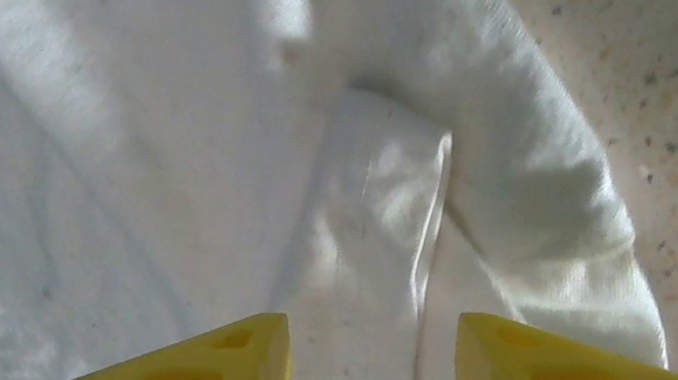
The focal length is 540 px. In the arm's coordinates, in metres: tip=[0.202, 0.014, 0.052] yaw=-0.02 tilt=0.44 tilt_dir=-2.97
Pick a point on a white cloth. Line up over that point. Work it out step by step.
White cloth: at (371, 217)
Spot straight below the gripper: (439, 217)
Gap right in the picture ≈ -0.016 m
Gap up in the picture ≈ -0.004 m
Picture right, in the arm's axes = (cos(yaw), sin(yaw)) = (cos(-0.02), sin(-0.02)) = (1.000, -0.020)
Picture up, in the arm's axes = (-sin(yaw), cos(yaw)) = (0.020, 1.000)
Move = gap right × picture right + gap up × picture up = -0.016 × (1.000, -0.020) + (-0.004) × (0.020, 1.000) = (-0.016, -0.004) m
Goal = tip + move = (0.202, 0.014) + (-0.016, -0.004) = (0.186, 0.010) m
Length of the move = √((-0.016)² + (-0.004)²) = 0.016 m
Lined up before moving (within 0.02 m)? 0.016 < 0.02, so yes
